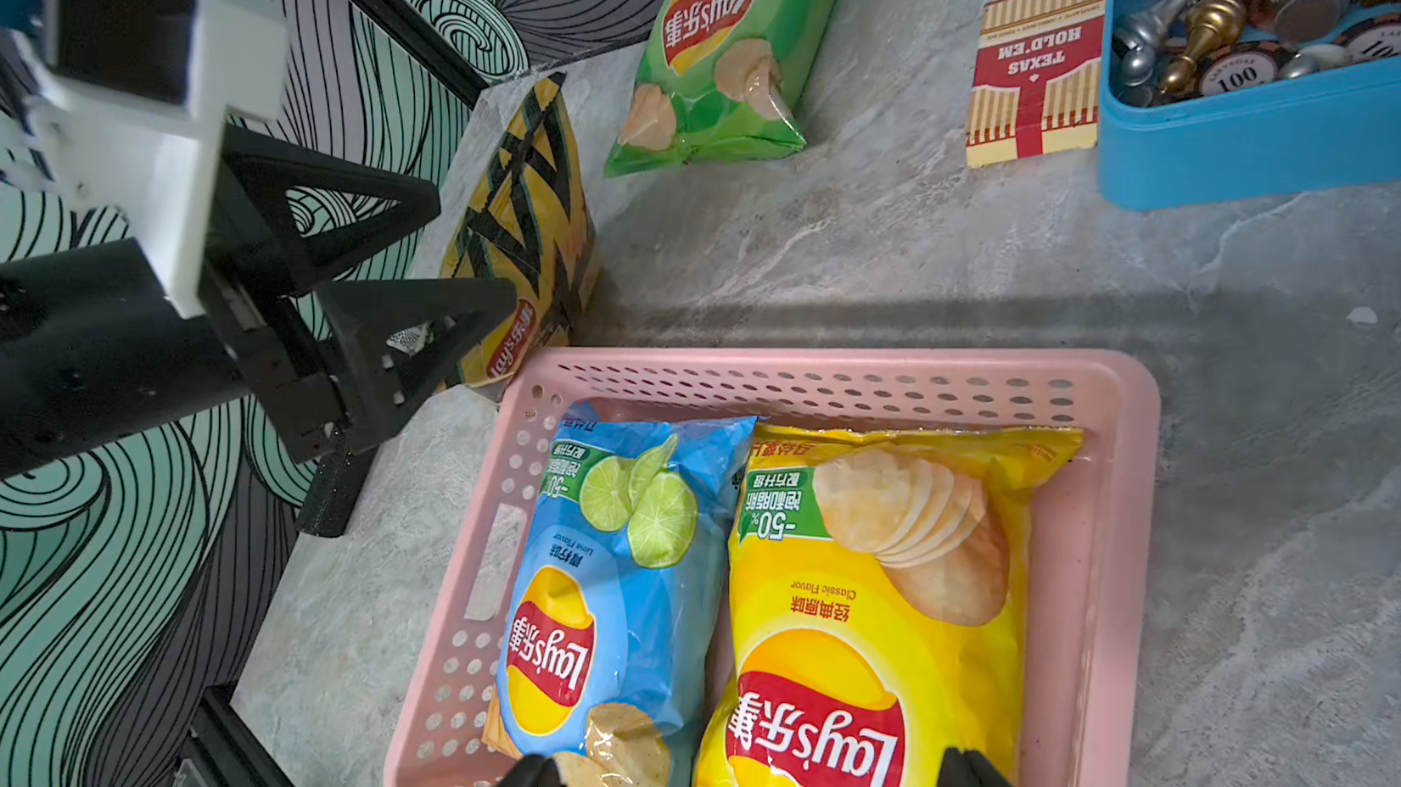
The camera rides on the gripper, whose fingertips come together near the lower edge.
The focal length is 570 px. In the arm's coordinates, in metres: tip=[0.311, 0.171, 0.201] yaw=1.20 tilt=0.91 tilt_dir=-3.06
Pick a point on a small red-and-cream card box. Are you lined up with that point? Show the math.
Small red-and-cream card box: at (1038, 67)
Where the gripper would land if lowered straight down: (923, 724)
Error right in the image: about 0.078 m
Error up in the image: about 0.302 m
Image right, in the arm's axes = (cos(yaw), sin(yaw)) = (cos(1.20), sin(1.20)) = (0.362, 0.932)
Image up, in the arm's axes = (-sin(yaw), cos(yaw)) = (-0.932, 0.362)
Move = error right * image right + error up * image up = 0.078 * (0.362, 0.932) + 0.302 * (-0.932, 0.362) = (-0.253, 0.182) m
Target = tip + move = (0.311, 0.171) + (-0.253, 0.182) = (0.058, 0.353) m
Length of the move = sqrt((-0.253)^2 + 0.182^2) = 0.312 m
Lined up (within 0.02 m)? 0.312 >= 0.02, so no
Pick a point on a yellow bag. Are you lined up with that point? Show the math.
Yellow bag: at (879, 544)
Where the gripper would land if lowered straight down: (923, 724)
Error right in the image: about -0.011 m
Error up in the image: about 0.062 m
Image right, in the arm's axes = (cos(yaw), sin(yaw)) = (cos(1.20), sin(1.20)) = (0.362, 0.932)
Image up, in the arm's axes = (-sin(yaw), cos(yaw)) = (-0.932, 0.362)
Move = error right * image right + error up * image up = -0.011 * (0.362, 0.932) + 0.062 * (-0.932, 0.362) = (-0.062, 0.012) m
Target = tip + move = (0.311, 0.171) + (-0.062, 0.012) = (0.249, 0.183) m
Length of the move = sqrt((-0.062)^2 + 0.012^2) = 0.063 m
Lined up (within 0.02 m)? 0.063 >= 0.02, so no
